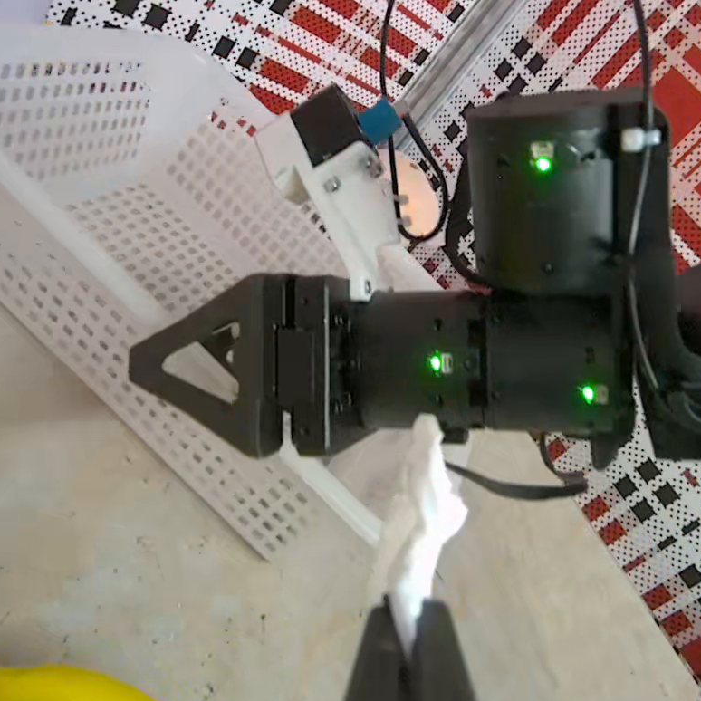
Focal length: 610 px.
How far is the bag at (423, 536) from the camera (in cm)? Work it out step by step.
Real size ≈ 1.1 cm
Opposite edges: (383, 526), (448, 543)
Size in the image = √((448 − 383)² + (543 − 526)²) = 67 px
Depth = focal length × real size / size in the image = 610 × 1.1 / 67 = 10.0 cm
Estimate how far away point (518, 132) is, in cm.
20.7
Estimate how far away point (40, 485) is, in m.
0.306
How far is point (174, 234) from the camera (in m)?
0.497
